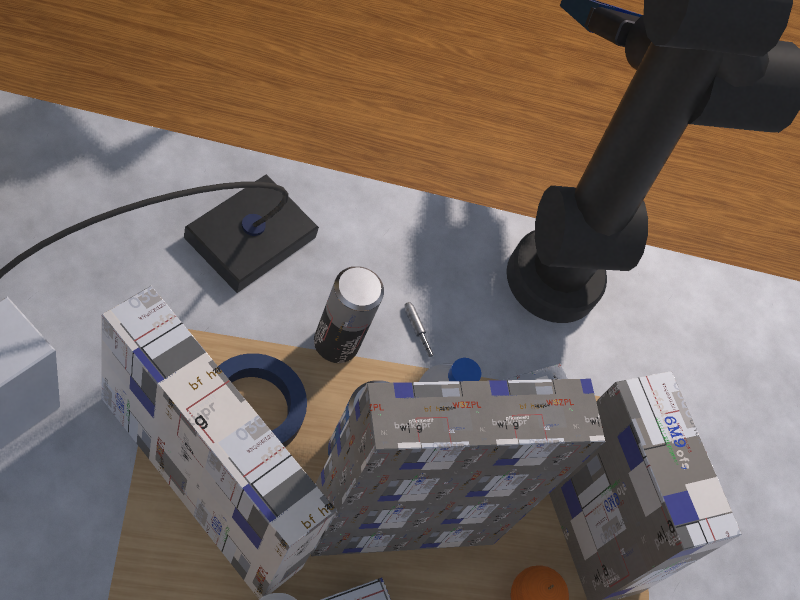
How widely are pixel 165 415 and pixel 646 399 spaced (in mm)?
452

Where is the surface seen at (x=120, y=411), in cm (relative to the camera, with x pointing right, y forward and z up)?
(-28.5, 109.4, -11.4)

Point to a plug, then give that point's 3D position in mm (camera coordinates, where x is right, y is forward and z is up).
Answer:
[417, 326], at (20, 1249, -31)

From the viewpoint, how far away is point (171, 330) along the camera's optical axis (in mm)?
975

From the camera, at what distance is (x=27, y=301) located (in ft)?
3.808

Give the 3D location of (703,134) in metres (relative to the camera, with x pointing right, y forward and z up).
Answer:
(0.744, 2.632, 0.405)

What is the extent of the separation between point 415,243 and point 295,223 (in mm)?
155

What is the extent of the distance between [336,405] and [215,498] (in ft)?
0.745

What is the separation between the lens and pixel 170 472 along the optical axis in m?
1.070

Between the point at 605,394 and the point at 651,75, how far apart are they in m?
0.312

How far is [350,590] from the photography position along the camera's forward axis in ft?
3.492

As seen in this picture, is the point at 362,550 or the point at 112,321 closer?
the point at 112,321

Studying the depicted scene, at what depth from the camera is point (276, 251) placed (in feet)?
4.045

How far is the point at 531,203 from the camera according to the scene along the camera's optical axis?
2399 millimetres

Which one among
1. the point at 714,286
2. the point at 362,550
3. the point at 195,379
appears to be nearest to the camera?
the point at 195,379

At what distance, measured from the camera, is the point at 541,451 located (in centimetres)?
89.8

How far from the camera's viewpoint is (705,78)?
3.342ft

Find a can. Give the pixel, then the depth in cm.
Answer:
(348, 314), 111.2 cm

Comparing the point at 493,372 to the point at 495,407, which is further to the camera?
the point at 493,372
